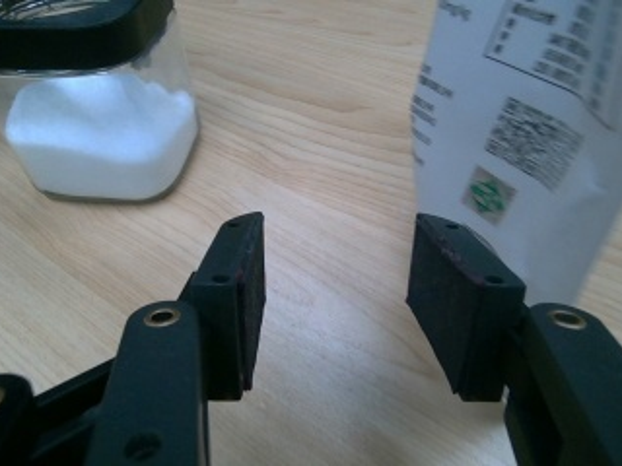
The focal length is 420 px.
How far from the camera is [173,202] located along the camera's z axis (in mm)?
196

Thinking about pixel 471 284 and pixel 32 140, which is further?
pixel 32 140

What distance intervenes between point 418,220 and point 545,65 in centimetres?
4.4

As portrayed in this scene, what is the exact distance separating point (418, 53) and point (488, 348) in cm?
26.8

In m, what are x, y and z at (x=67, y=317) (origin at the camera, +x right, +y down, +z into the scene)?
(-0.090, 0.031, 0.154)

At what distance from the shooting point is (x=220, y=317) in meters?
0.075

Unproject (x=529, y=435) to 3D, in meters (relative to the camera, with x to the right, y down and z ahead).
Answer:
(0.034, 0.032, 0.066)

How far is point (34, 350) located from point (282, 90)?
19.4 cm

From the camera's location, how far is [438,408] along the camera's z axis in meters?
0.131

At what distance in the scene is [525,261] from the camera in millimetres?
105

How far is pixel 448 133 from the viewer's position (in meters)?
0.117

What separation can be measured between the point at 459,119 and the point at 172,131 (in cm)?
13.2

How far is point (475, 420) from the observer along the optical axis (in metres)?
0.128

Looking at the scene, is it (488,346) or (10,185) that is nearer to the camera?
(488,346)

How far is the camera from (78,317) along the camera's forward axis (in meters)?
0.154

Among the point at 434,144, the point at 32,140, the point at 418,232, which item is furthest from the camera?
the point at 32,140

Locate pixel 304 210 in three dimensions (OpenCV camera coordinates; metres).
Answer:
(-0.003, -0.010, 0.191)

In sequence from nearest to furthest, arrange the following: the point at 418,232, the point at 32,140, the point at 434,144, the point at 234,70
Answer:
the point at 418,232, the point at 434,144, the point at 32,140, the point at 234,70

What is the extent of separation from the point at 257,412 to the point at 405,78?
0.224 meters

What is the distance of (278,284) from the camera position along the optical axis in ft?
0.537

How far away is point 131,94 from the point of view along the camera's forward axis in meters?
0.181

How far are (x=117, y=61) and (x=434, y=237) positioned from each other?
124mm
